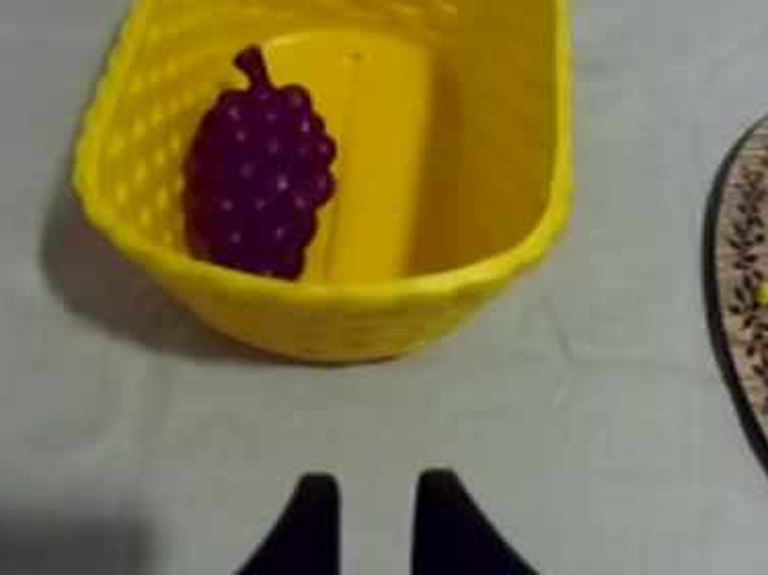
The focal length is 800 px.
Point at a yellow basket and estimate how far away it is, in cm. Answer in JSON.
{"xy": [348, 313], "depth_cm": 29.1}
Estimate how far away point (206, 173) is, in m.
0.380
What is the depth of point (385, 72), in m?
0.457
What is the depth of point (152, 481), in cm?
36.5
